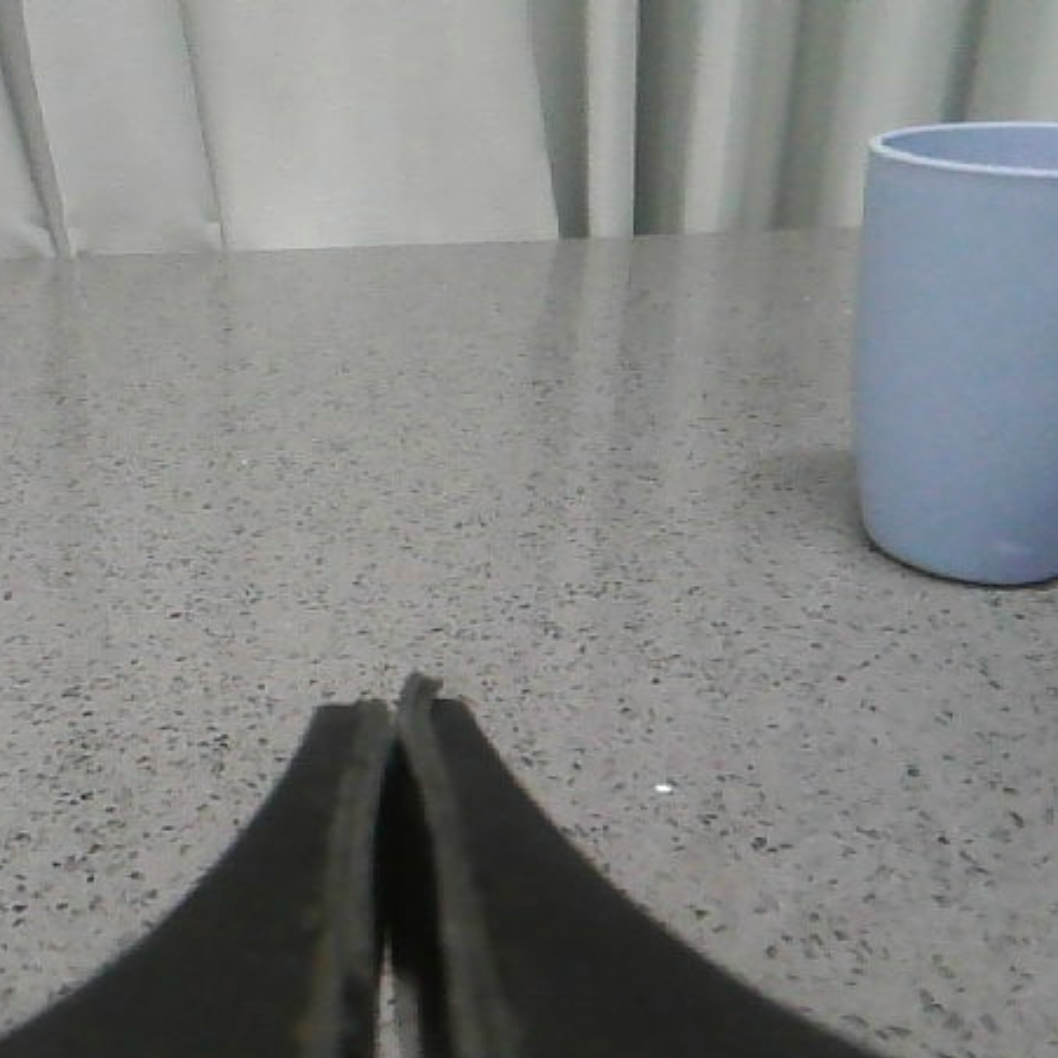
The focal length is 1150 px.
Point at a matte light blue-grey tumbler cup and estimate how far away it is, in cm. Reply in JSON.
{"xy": [998, 353], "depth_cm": 26.3}
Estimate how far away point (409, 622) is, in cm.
28.8
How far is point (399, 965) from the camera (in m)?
0.102
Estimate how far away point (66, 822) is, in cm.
22.5
